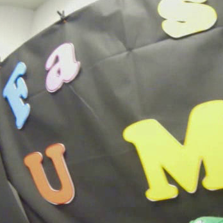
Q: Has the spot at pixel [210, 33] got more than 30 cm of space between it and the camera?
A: yes
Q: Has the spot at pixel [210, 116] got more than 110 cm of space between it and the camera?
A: no
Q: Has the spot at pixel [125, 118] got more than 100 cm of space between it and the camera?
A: no
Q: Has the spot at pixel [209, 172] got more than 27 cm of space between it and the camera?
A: yes
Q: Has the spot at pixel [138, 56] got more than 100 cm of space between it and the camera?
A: no
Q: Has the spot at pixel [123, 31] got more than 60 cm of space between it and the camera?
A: yes
